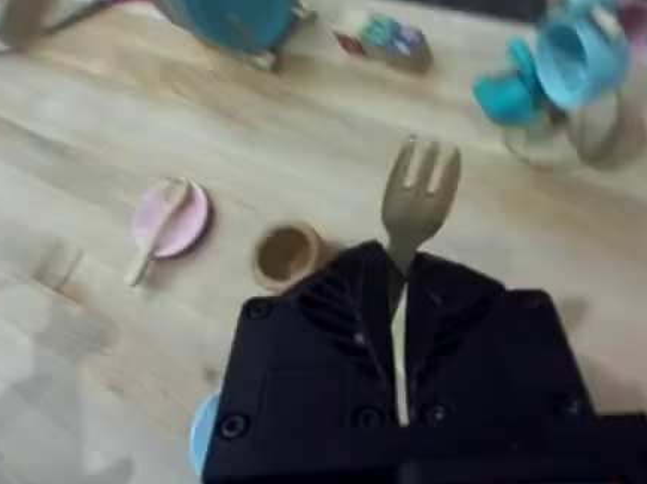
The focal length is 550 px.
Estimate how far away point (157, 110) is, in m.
0.589
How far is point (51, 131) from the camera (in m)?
0.620
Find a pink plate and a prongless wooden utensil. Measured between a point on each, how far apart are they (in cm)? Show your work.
Pink plate: at (182, 233), depth ~ 50.9 cm
Prongless wooden utensil: at (179, 189), depth ~ 51.8 cm
Offset in the image plane ~ 4.1 cm
Depth offset = 51.8 - 50.9 = 0.9 cm
Total distance = sqrt(offset in the image plane**2 + depth offset**2) = sqrt(4.1**2 + 0.9**2) = 4.2 cm
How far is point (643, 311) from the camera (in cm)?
38.9
